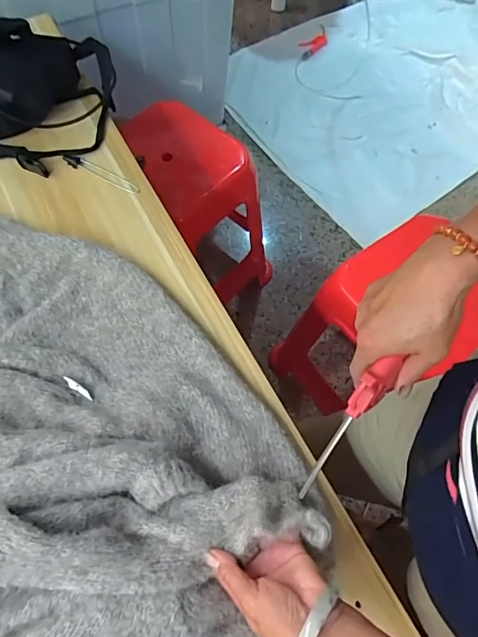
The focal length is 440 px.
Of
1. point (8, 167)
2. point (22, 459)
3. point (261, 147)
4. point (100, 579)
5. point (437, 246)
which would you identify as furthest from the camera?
point (261, 147)

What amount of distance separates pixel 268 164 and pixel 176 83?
0.455 meters

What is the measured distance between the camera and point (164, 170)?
3.218 ft

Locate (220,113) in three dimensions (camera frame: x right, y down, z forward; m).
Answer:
(-0.059, -0.661, 1.424)

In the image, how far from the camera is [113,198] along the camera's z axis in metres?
0.661

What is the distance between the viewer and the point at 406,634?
0.430 meters

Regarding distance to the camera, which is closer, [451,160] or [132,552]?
[132,552]

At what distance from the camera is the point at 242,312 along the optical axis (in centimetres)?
135.5

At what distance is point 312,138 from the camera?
1636 mm

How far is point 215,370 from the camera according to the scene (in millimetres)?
534

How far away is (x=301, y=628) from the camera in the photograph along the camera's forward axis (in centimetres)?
35.5

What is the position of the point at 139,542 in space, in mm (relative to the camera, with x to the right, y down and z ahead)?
(-93, 210, 414)

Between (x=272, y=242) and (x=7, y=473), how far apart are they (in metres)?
1.159

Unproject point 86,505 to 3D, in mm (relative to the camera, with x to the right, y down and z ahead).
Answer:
(-145, 177, 420)

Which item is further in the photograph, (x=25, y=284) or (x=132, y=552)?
(x=25, y=284)

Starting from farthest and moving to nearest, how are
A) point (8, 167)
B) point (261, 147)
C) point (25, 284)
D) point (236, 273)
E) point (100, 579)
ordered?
point (261, 147) > point (236, 273) > point (8, 167) > point (25, 284) > point (100, 579)

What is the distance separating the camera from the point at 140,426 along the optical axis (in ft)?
1.552

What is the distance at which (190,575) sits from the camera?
404 mm

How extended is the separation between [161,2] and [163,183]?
0.441m

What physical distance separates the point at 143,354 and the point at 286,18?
1.955 meters

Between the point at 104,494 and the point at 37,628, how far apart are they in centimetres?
11.3

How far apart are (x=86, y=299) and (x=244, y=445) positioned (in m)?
0.280

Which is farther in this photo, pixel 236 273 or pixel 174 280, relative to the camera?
pixel 236 273
